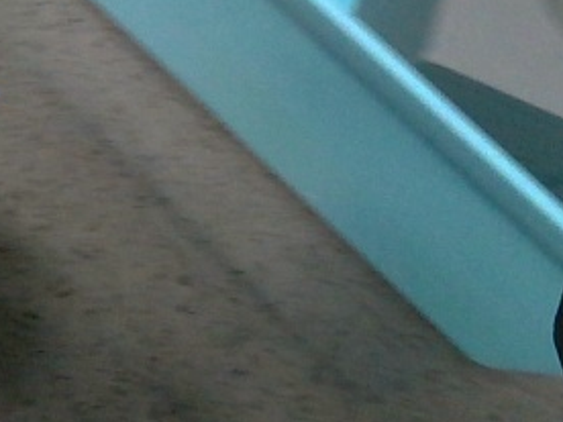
The point at x=398, y=355 lies at roughly 26 centimetres from the camera.
The picture puts the point at x=15, y=245 at a depth of 23 centimetres.
The point at x=468, y=227 appears at a camera distance of 20 centimetres.
The point at x=47, y=310 is at a depth of 23 centimetres.
